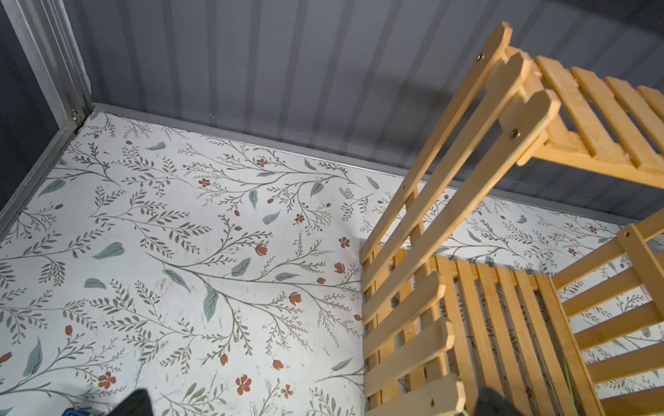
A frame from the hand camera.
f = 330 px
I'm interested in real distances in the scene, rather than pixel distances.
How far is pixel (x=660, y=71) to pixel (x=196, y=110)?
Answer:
Close to 0.677 m.
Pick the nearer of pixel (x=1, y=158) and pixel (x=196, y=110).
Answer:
Pixel (x=1, y=158) is the nearer one.
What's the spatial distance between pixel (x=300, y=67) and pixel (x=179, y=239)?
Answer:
Approximately 0.279 m.
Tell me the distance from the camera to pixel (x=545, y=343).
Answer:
Depth: 0.432 m.
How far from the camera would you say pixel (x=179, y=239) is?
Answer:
It's roughly 0.393 m from the lens.
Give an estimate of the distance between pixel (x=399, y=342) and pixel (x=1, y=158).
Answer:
About 0.533 m.
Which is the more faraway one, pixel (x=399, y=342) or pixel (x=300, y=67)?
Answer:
Pixel (x=300, y=67) sits farther back.
